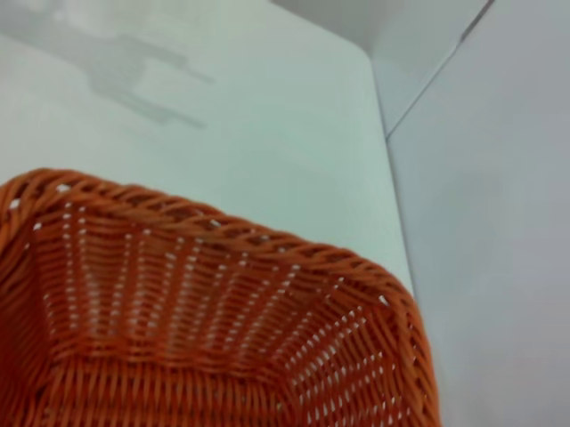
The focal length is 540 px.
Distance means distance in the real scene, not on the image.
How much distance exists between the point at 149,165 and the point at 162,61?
12.1 cm

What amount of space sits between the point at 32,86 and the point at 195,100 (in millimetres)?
119

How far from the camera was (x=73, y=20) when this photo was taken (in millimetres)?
422

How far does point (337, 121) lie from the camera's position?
0.510 m

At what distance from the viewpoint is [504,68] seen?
0.395 meters

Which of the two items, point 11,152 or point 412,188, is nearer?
point 11,152

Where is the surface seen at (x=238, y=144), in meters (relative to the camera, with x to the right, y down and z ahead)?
(-0.041, -0.055, 0.420)

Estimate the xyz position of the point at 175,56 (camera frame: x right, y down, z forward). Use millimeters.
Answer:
(-97, -133, 454)

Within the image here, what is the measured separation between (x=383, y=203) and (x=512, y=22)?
168mm

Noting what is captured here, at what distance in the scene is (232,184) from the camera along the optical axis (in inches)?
15.30

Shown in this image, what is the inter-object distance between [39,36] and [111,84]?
2.40 inches

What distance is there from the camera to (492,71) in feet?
1.335

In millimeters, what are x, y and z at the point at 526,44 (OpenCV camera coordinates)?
(164, -118, 378)

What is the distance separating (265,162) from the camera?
422mm

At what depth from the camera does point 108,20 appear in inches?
17.43

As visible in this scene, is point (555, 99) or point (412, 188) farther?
point (412, 188)

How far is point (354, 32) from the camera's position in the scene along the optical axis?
0.634 metres

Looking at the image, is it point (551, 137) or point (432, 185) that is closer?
point (551, 137)

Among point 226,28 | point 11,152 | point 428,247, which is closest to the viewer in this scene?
point 11,152

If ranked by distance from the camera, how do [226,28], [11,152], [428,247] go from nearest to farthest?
[11,152] < [428,247] < [226,28]

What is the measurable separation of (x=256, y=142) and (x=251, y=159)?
23 mm

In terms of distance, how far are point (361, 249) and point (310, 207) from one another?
1.97 inches

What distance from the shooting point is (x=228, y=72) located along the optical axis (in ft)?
1.562
